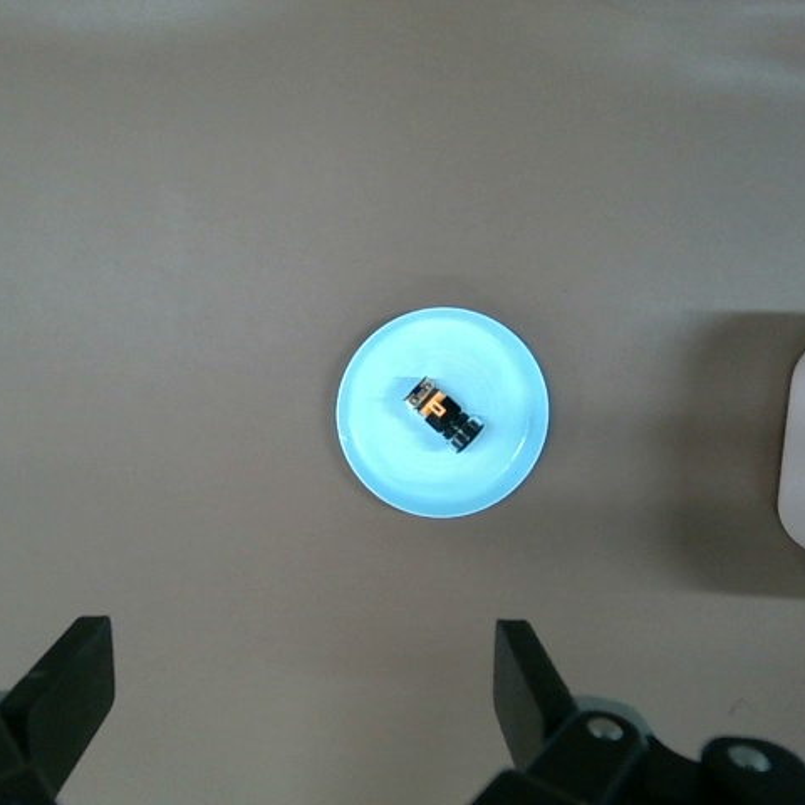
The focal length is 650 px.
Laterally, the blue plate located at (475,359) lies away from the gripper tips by 5.0 inches to the right.
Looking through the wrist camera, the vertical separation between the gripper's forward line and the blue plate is 2.8 inches up.
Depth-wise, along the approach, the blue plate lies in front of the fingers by 16.6 inches.
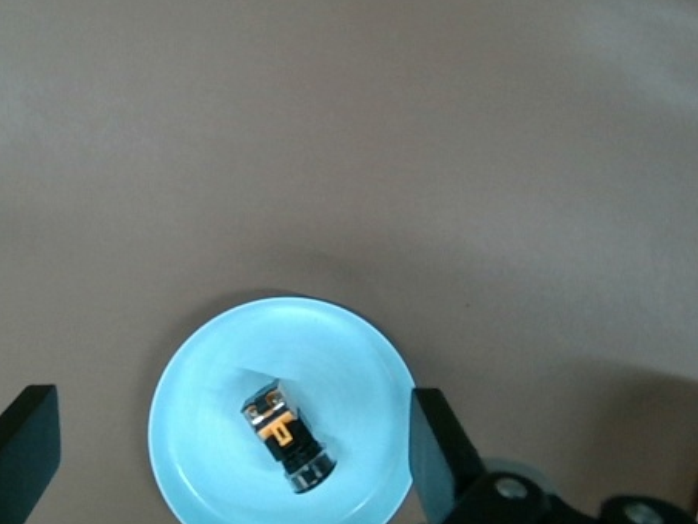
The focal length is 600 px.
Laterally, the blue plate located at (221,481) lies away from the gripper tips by 1.0 inches to the left.
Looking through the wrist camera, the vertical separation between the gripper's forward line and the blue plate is 6.3 inches down.
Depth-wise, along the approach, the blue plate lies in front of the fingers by 9.4 inches.
